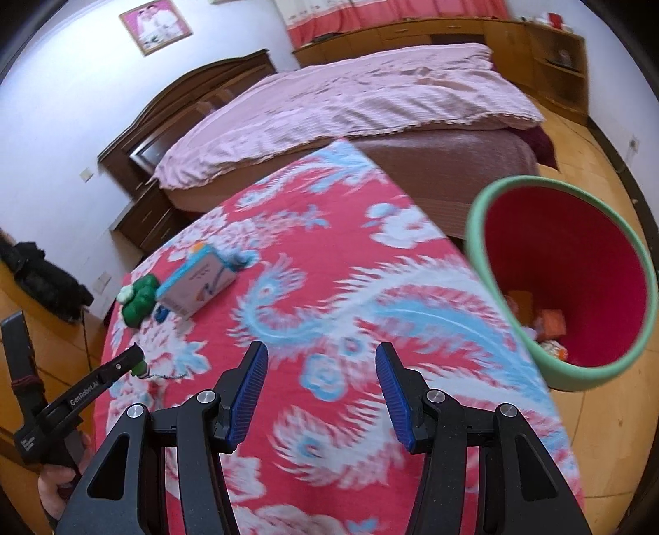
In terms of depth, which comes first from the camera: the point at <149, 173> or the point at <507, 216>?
The point at <507, 216>
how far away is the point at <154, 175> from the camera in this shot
Around 1.35 meters
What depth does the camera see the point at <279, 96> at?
Around 1.33 meters
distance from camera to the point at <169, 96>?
Around 1.37 meters
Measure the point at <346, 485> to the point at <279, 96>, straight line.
Around 1.83 meters
